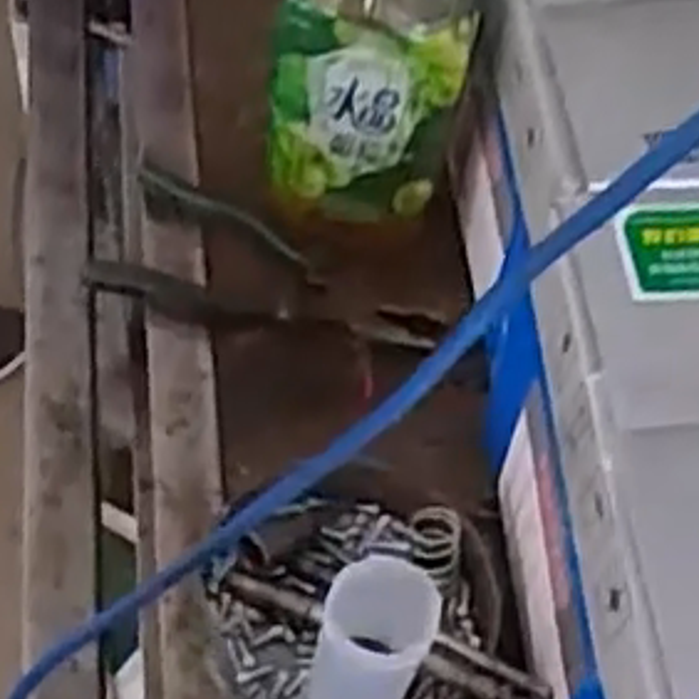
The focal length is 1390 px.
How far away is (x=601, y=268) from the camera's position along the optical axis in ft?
1.90

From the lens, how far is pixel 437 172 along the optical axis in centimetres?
74.5

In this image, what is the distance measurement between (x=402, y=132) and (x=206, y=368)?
0.536 ft

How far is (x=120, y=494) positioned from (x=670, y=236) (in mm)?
1119

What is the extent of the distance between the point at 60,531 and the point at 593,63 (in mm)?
350

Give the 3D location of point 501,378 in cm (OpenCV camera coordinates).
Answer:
(7.9, 1.5, 73.6)

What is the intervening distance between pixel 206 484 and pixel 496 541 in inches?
5.85

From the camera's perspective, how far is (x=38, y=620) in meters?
0.67

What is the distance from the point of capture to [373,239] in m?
0.77

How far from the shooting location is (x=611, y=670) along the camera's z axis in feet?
1.69

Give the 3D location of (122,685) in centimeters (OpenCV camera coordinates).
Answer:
(-24.8, 36.8, 149.1)

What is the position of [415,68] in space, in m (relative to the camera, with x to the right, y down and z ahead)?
(0.031, -0.136, 0.695)

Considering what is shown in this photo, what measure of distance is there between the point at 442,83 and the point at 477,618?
0.847ft

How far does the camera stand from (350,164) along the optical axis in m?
0.76

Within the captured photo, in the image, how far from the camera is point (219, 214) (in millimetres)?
799

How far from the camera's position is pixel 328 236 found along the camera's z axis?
0.79 meters

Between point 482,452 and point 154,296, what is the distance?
0.20 metres

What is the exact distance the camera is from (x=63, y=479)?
71.9 cm
